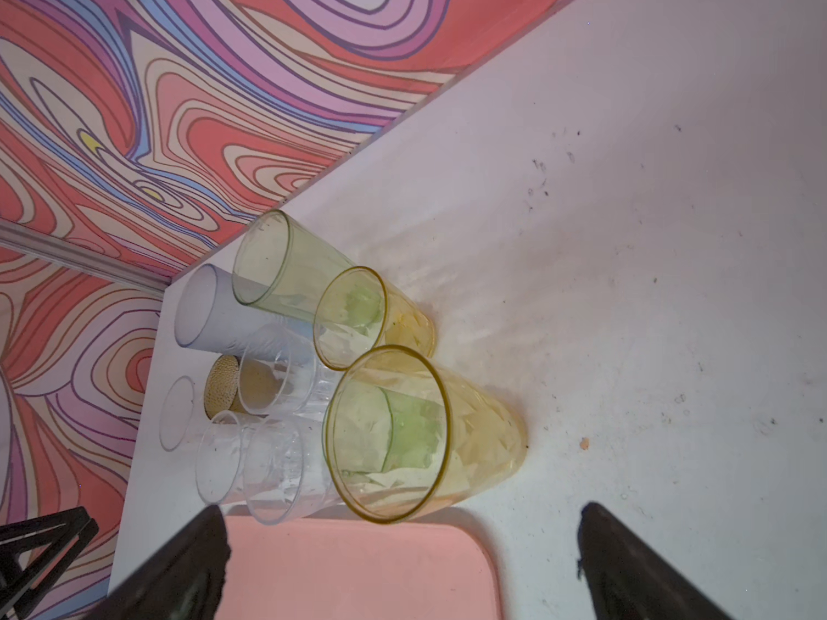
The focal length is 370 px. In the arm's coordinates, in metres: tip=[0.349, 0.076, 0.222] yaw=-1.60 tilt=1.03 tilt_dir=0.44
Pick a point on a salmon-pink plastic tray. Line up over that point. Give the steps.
Salmon-pink plastic tray: pixel (327, 581)
Spot straight below the gripper: (580, 496)
Offset right in the picture ≈ -0.239 m
Offset up in the picture ≈ -0.072 m
Picture right, in the arm's axes = (cos(yaw), sin(yaw)) = (cos(-1.60), sin(-1.60)) = (-0.029, -1.000)
Picture up, in the arm's axes = (-sin(yaw), cos(yaw)) = (1.000, -0.029)
Move = offset right × picture right + offset up × picture up = -0.239 × (-0.029, -1.000) + (-0.072) × (1.000, -0.029) = (-0.065, 0.241) m
New position = tip + move = (0.349, 0.076) + (-0.065, 0.241) = (0.284, 0.317) m
Length of the move = √((-0.065)² + 0.241²) = 0.250 m
Already lined up (within 0.02 m)? 0.250 ≥ 0.02, so no
